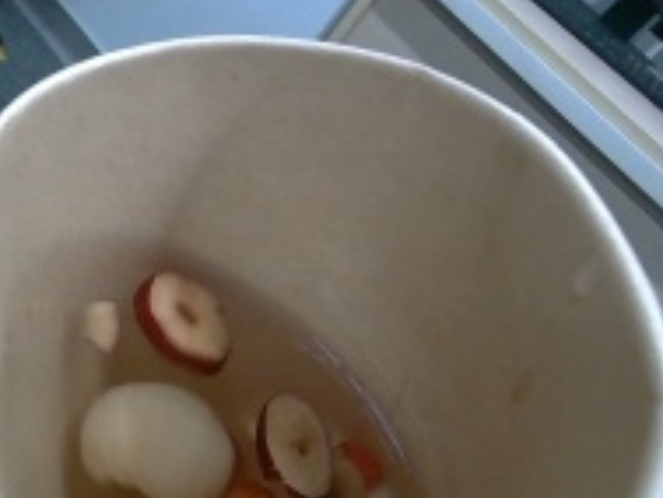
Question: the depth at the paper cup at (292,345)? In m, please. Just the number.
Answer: 0.13

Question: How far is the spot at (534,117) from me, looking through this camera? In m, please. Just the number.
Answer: 1.32

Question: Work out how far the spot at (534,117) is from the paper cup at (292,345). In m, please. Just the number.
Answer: 1.25

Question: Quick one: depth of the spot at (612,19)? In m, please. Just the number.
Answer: 1.69

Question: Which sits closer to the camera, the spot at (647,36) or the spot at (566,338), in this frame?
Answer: spot at (566,338)

